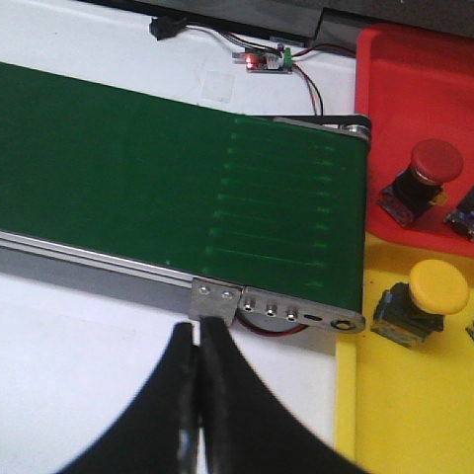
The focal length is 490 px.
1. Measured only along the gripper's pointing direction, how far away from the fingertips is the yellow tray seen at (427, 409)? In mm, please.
182
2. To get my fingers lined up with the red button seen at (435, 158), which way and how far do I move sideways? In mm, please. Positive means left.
-174
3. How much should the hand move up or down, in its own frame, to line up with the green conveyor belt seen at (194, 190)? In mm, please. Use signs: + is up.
-28
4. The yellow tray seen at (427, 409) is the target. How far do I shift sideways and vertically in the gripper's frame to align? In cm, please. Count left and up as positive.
-16.0, -17.2
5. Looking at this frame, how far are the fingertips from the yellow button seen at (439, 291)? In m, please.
0.246
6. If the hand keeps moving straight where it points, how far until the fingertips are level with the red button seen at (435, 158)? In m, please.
0.261
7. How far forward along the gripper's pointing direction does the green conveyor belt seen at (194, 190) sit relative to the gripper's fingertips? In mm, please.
238
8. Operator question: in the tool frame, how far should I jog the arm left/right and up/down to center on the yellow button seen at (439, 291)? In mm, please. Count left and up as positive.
-151, -77
